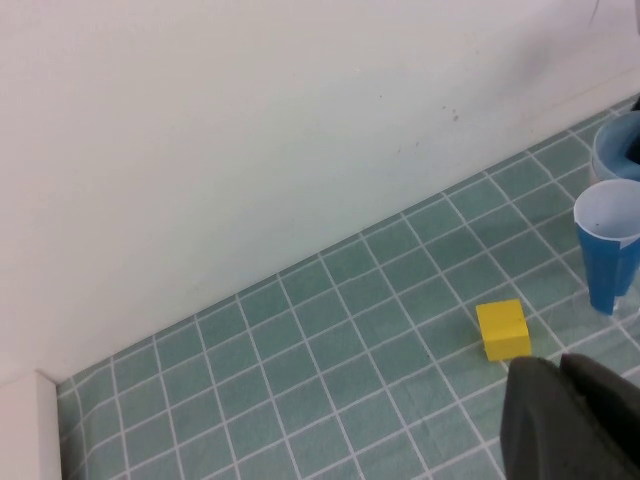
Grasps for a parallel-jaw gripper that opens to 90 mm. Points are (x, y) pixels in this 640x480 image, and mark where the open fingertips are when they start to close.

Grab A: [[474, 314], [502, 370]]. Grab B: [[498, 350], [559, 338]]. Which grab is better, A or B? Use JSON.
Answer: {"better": "A", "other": "finger_hits_object"}

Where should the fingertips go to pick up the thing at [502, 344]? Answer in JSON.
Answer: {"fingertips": [[470, 342], [538, 332]]}

